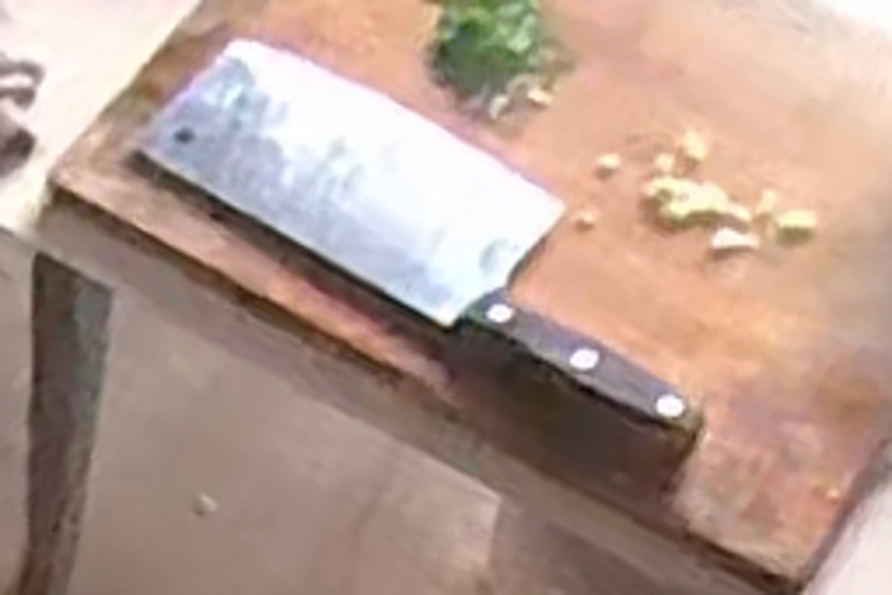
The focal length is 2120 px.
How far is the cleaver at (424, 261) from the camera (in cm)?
96.4
